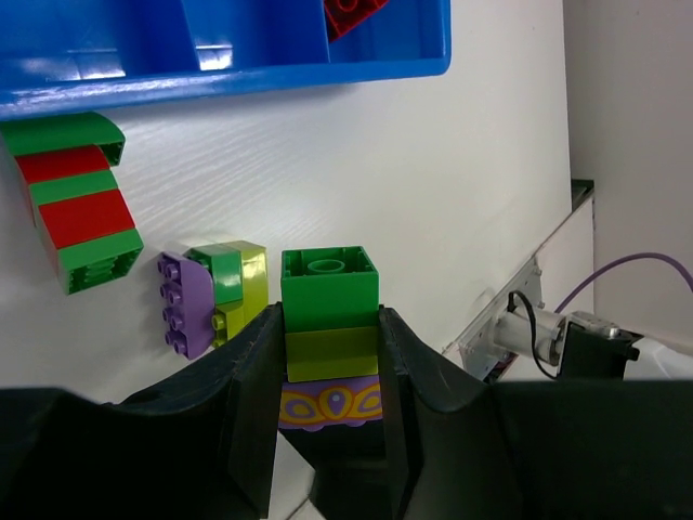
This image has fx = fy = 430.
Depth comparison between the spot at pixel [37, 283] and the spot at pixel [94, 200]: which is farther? The spot at pixel [37, 283]
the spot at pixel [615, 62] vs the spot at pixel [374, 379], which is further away The spot at pixel [615, 62]
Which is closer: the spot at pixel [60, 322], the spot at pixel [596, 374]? The spot at pixel [60, 322]
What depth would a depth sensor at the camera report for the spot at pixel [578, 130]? Around 66.6 centimetres
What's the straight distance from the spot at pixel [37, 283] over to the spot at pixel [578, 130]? Around 72.2 centimetres
